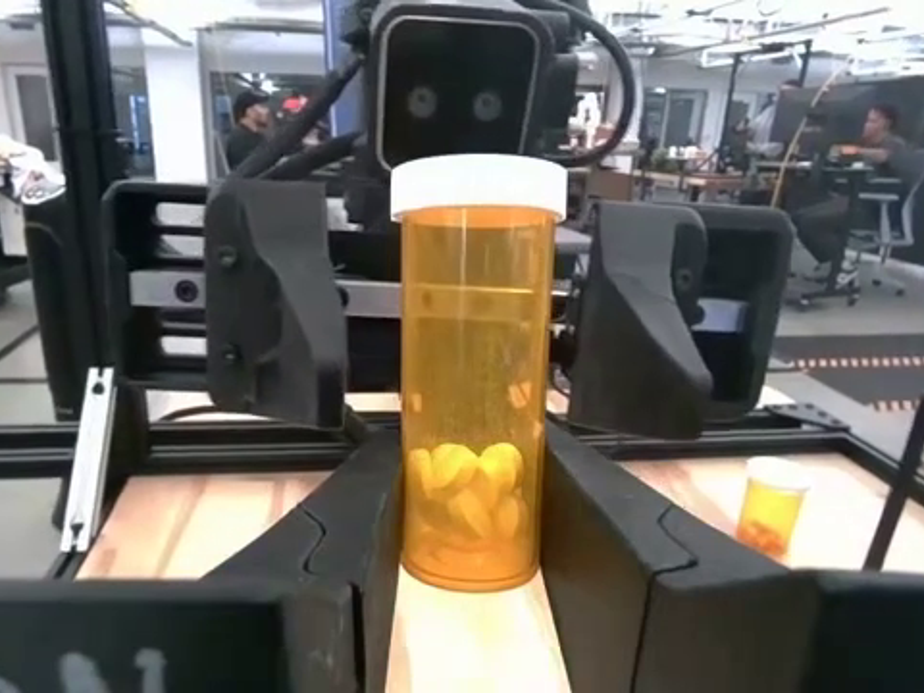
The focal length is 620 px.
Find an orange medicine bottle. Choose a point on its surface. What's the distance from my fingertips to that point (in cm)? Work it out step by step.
Where the fingertips would meet: at (459, 454), depth ≈ 10.9 cm
Orange medicine bottle: at (478, 203), depth ≈ 8.7 cm
Forward = object depth - fingertip depth = 8.7 - 10.9 = -2.2 cm
Right of the fingertips ≈ 0.1 cm
Down from the fingertips ≈ -3.9 cm
Straight-line distance = √(forward² + right² + down²) = √((-2.2)² + 0.1² + (-3.9)²) = 4.5 cm
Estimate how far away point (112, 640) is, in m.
0.04
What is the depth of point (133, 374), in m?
0.17
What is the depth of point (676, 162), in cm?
490.6
